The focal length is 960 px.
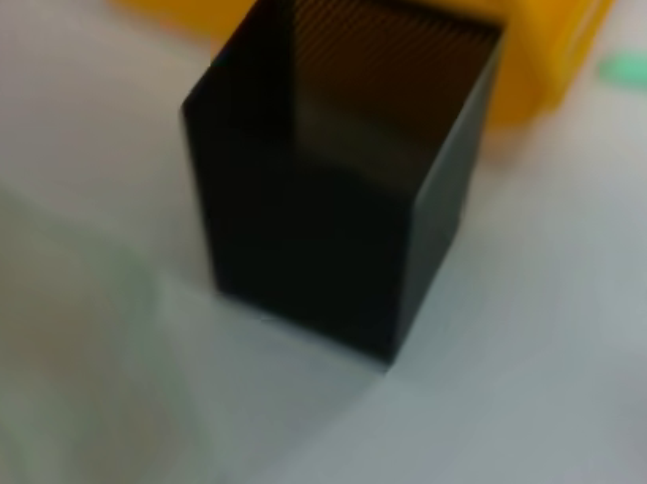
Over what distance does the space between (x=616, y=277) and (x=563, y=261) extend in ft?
0.063

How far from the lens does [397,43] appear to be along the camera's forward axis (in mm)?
308

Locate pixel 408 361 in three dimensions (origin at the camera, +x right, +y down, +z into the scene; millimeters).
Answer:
(31, 43, 349)

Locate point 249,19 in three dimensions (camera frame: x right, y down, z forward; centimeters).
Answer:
(-2.2, -6.7, 28.8)

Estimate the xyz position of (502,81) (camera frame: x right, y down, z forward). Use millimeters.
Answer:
(63, -57, 347)

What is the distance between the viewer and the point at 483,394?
343 mm

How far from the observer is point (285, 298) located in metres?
0.334

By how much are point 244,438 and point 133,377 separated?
4.4 centimetres

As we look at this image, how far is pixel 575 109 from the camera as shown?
41.7 centimetres

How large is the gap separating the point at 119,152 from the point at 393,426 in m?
0.162

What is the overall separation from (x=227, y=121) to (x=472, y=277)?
0.124 meters

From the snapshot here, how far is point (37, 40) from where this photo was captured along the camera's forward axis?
43.3 cm

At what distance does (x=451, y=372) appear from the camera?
0.347m

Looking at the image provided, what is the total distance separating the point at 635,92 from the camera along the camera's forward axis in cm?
42.3

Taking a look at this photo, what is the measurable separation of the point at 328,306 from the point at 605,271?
0.375 ft

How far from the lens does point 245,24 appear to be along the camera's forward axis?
288 millimetres

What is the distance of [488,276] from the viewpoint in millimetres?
370

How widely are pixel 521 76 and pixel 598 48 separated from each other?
11.1 centimetres
